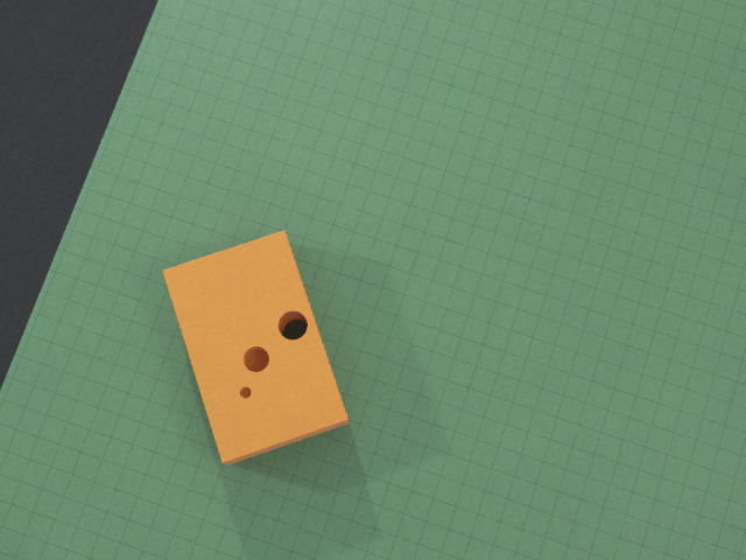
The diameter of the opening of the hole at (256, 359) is 1.7 centimeters.
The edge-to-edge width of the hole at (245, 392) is 0.7 centimeters.
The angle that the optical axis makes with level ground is 79 deg.
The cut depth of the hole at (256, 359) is 1.6 centimeters.
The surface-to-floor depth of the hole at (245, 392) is 0.6 centimeters.
